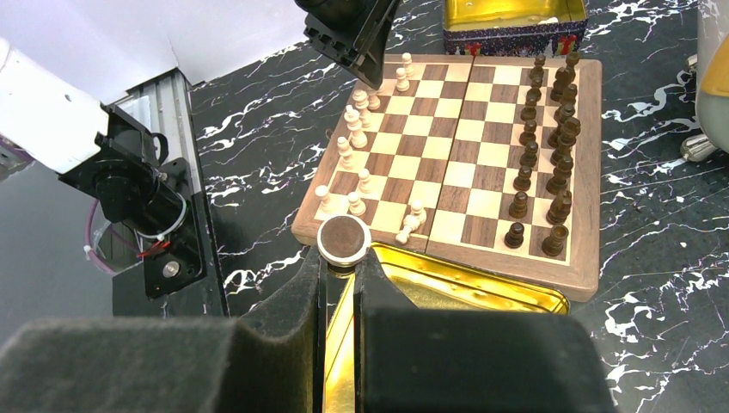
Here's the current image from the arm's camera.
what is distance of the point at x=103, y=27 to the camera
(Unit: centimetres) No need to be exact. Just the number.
56
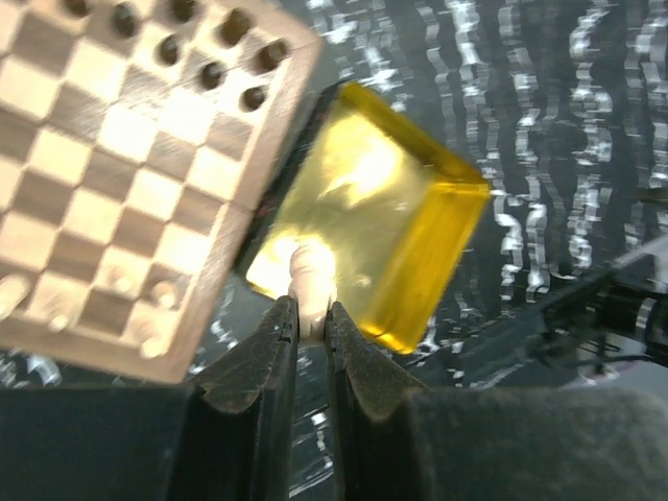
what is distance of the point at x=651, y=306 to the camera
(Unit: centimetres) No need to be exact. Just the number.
51
